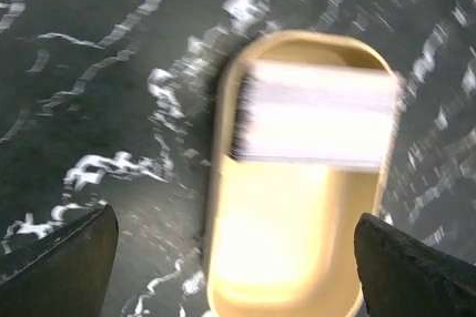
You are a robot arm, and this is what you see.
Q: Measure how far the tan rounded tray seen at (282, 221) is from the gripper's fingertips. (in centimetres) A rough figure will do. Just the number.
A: 16
